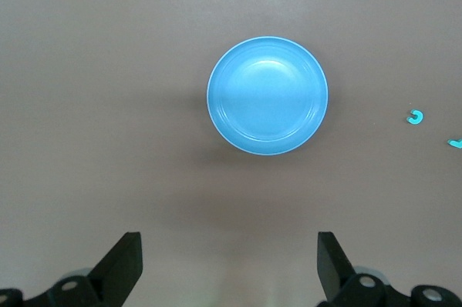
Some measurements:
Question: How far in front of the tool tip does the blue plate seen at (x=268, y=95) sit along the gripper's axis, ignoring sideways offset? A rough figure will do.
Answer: That'd be 35 centimetres.

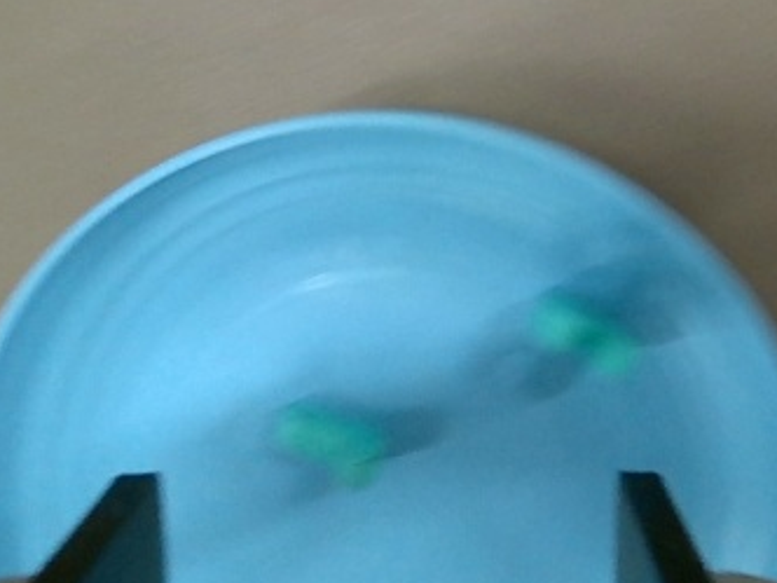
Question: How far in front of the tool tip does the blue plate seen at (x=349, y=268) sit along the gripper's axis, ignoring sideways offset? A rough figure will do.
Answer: That'd be 5 centimetres.

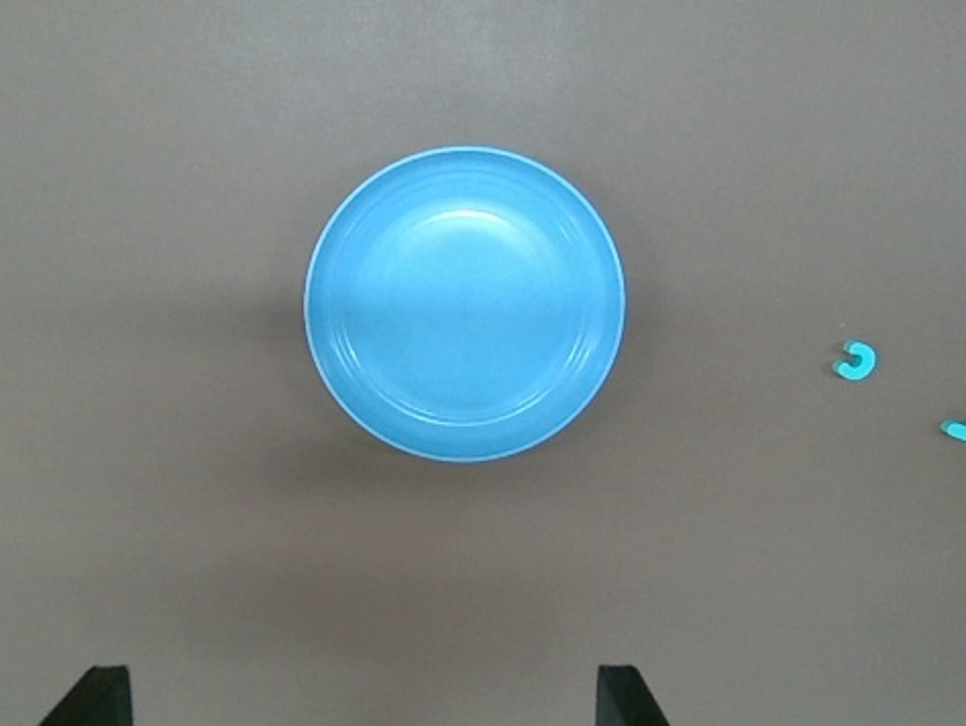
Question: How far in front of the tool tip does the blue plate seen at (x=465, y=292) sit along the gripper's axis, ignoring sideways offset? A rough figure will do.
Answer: That'd be 35 centimetres.

